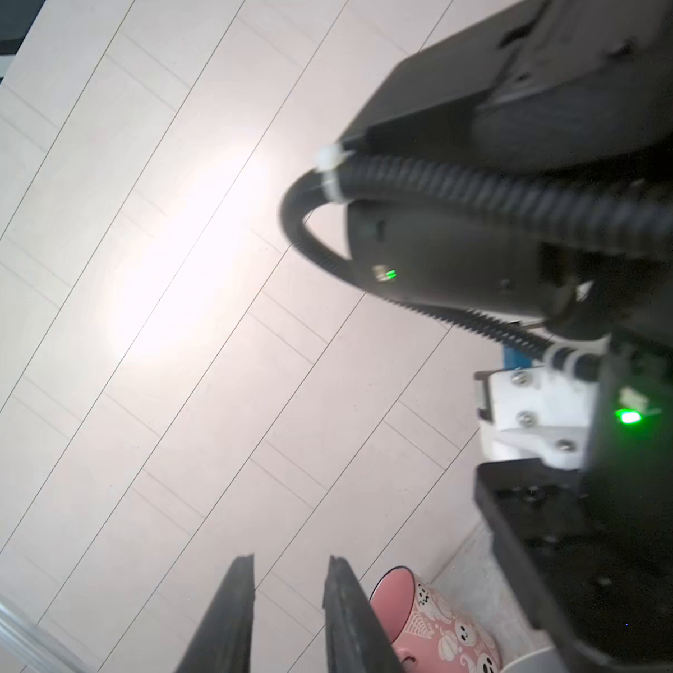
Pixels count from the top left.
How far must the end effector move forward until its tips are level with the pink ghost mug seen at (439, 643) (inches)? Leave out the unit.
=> 5.8
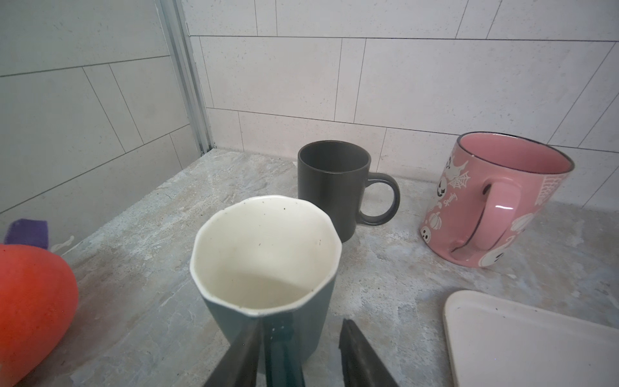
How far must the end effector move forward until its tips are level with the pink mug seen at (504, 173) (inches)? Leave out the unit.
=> 4.2
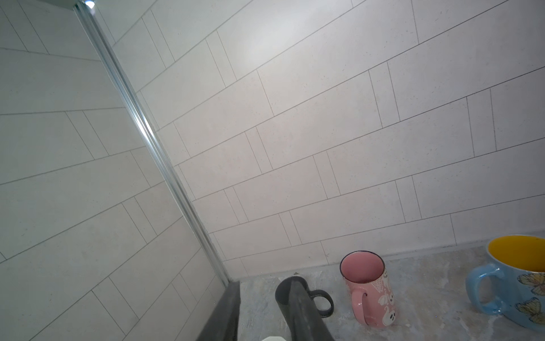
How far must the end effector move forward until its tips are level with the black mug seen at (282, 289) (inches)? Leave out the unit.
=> 9.5
